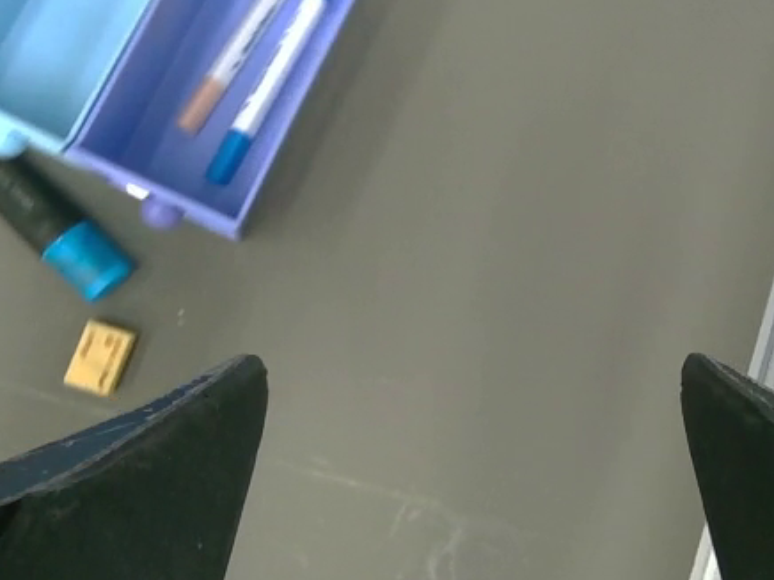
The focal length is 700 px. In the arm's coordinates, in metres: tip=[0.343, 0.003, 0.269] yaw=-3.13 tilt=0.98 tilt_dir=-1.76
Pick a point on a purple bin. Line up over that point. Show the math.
Purple bin: pixel (132, 144)
Going straight down, the gripper lands at: (347, 346)
Error right in the image ≈ -0.114 m
Error up in the image ≈ 0.104 m
Image right, in the arm's axes = (cos(yaw), sin(yaw)) = (cos(-3.13), sin(-3.13)) = (-1.000, -0.012)
Image up, in the arm's axes = (-sin(yaw), cos(yaw)) = (0.012, -1.000)
Move = error right × image right + error up × image up = -0.114 × (-1.000, -0.012) + 0.104 × (0.012, -1.000) = (0.115, -0.103) m
Target = tip + move = (0.343, 0.003) + (0.115, -0.103) = (0.458, -0.100) m
Distance to move = √(0.115² + (-0.103)²) = 0.154 m
Lined up to begin with (within 0.02 m)? 0.154 ≥ 0.02, so no
